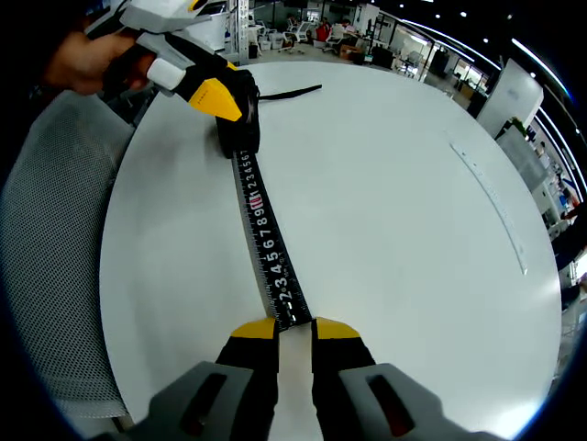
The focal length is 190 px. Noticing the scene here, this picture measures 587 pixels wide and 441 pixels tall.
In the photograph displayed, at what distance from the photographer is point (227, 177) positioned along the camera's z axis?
183 mm

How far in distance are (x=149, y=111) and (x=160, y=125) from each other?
11.7 centimetres

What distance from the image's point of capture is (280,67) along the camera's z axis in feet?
1.23

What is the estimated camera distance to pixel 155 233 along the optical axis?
14.8cm

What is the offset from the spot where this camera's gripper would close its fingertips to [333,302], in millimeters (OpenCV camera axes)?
(24, -6, 9)

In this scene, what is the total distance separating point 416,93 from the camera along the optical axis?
1.377ft

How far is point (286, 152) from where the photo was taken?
0.20 metres

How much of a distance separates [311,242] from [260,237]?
0.04 meters

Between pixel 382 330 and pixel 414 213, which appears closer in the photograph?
pixel 382 330

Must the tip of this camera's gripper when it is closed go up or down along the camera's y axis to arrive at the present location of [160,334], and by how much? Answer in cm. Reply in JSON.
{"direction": "down", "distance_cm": 2.3}

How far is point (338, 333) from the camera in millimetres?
85

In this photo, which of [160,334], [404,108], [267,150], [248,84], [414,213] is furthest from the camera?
[404,108]

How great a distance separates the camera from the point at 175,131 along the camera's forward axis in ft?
0.73

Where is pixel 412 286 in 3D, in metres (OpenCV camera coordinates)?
(0.102, 0.052, 0.143)

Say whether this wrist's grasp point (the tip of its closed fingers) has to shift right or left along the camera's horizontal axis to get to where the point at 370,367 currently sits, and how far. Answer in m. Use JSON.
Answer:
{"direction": "right", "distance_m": 0.024}

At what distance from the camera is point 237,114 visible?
0.14 metres

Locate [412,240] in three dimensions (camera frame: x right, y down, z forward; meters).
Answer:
(0.112, 0.013, 0.164)

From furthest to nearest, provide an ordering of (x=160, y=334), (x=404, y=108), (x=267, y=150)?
(x=404, y=108) > (x=267, y=150) > (x=160, y=334)

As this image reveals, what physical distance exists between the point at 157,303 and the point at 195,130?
0.22 meters

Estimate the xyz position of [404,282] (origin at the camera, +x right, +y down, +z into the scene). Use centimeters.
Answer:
(9.4, 4.8, 14.4)

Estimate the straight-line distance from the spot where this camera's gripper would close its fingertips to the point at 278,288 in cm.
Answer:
2.6

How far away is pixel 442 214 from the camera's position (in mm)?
184

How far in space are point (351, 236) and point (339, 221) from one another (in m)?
0.02

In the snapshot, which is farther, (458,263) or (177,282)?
(458,263)

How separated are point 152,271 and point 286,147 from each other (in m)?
0.19

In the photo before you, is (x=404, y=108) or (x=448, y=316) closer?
(x=448, y=316)

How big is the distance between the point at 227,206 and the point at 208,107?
91 mm
